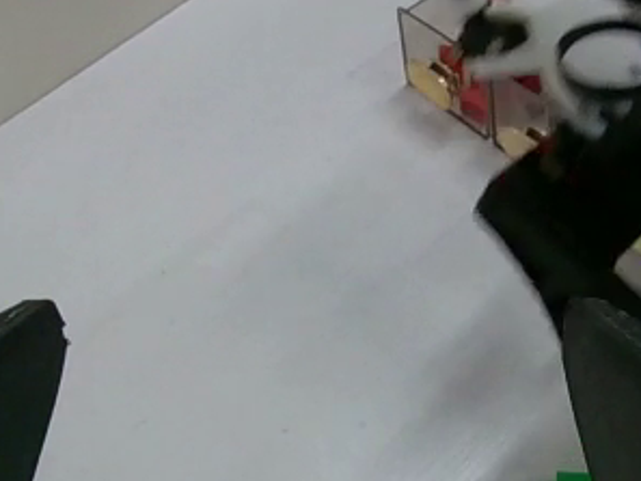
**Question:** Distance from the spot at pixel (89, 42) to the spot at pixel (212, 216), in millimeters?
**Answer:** About 190 mm.

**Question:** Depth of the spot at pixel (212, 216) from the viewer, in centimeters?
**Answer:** About 54.3 cm.

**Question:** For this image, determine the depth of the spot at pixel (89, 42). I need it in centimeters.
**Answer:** About 63.1 cm.

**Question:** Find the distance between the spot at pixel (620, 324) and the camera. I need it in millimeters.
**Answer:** About 125 mm.

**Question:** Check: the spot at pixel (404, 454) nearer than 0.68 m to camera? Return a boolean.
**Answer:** True

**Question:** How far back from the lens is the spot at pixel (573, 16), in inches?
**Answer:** About 11.8 in.

